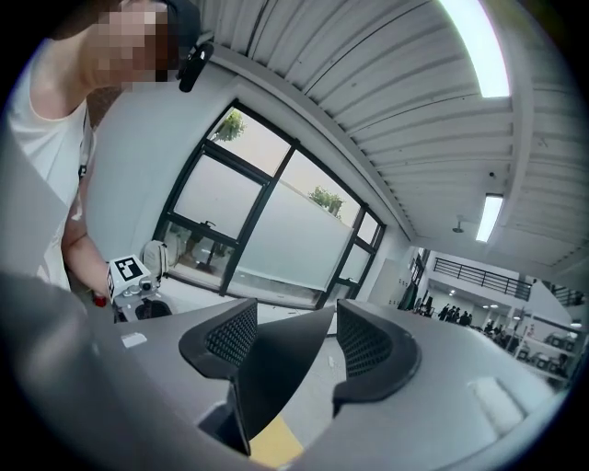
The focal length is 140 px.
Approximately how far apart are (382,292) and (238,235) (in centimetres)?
271.1

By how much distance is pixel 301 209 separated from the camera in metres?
1.91

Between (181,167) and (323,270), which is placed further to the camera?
(323,270)

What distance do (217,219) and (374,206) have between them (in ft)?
8.46

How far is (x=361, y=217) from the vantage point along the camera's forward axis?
95.24 inches

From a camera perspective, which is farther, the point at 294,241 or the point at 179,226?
the point at 294,241

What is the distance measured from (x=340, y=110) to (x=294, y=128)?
0.58 m

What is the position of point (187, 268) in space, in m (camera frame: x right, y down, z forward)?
(-1.279, 0.420, 1.367)

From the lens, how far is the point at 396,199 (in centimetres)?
227.5

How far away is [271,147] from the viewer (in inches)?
61.87

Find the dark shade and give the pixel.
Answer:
(272, 377)

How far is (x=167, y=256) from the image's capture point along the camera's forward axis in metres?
1.22

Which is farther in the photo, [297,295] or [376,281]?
[376,281]

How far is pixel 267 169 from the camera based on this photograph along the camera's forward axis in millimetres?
1603

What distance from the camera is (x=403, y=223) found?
259.3cm

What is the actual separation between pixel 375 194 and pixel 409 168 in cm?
70.4

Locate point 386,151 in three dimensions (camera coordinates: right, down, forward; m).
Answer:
(1.157, -1.038, 1.448)

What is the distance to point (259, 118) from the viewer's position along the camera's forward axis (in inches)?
55.85
